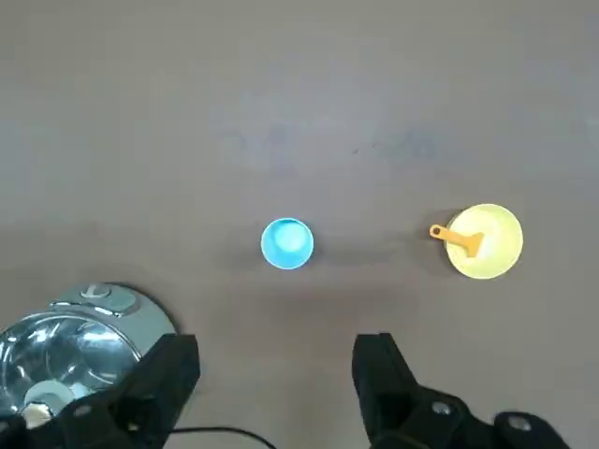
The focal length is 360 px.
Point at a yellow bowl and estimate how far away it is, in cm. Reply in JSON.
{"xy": [501, 253], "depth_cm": 58.6}
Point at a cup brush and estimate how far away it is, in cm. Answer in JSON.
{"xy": [457, 236], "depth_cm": 56.2}
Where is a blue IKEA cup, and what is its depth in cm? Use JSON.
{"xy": [285, 243], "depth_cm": 60.3}
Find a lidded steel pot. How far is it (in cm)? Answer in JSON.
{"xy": [76, 346], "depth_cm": 57.1}
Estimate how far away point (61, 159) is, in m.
0.601
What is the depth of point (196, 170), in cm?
59.8
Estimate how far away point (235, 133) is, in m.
0.589
